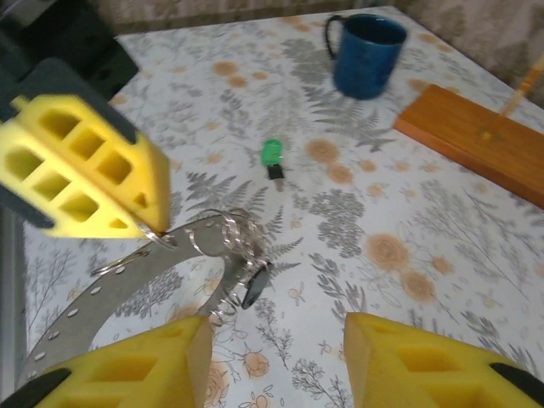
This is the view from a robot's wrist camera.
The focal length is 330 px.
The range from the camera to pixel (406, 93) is 50.5cm.
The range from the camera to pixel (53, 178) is 11.9cm.
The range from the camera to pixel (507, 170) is 38.8cm.
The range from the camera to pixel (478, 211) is 36.7cm.
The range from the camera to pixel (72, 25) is 13.9cm.
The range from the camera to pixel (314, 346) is 26.3cm.
